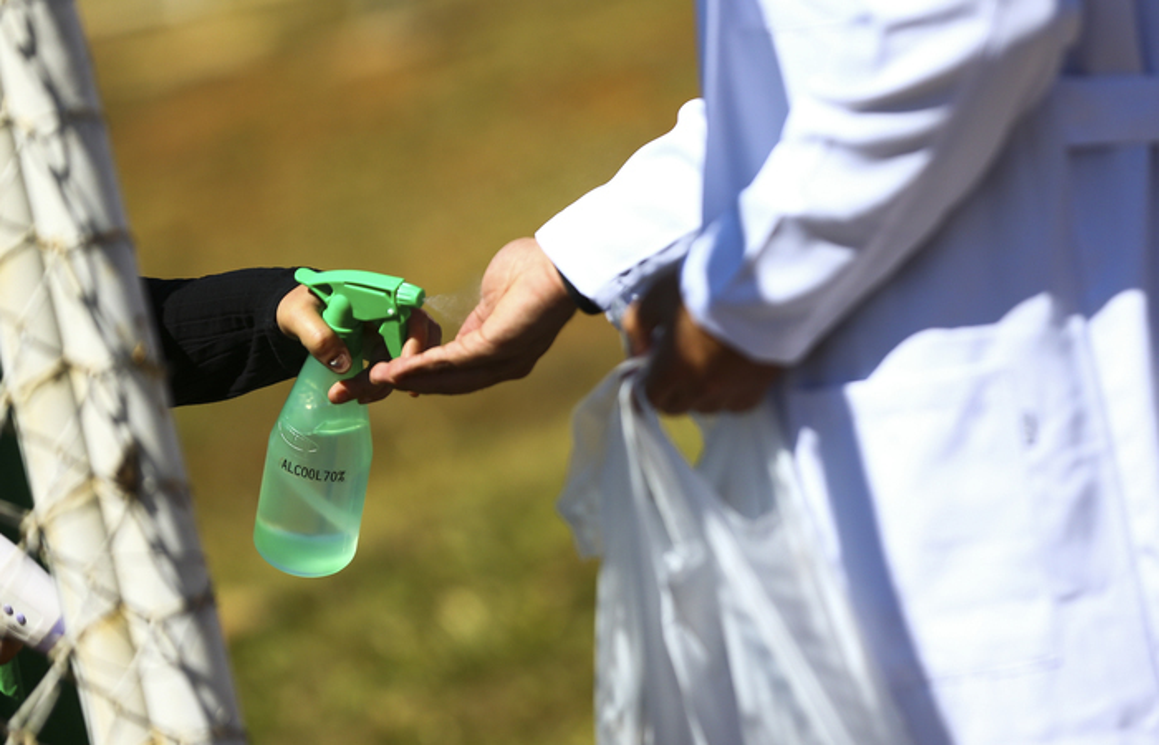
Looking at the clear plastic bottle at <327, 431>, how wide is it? Approx. 0.3 ft.
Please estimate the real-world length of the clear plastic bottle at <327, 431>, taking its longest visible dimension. Approx. 0.9 ft.
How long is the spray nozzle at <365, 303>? Approx. 0.3 ft.
